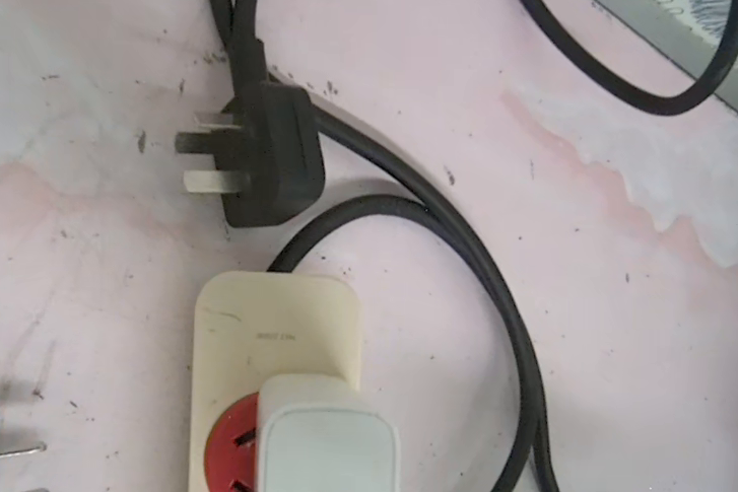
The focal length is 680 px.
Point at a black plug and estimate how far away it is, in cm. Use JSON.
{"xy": [263, 150], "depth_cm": 18.9}
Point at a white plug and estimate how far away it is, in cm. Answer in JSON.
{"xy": [324, 480], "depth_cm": 12.2}
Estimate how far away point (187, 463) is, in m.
0.210
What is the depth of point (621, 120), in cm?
32.4
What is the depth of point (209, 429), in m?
0.180
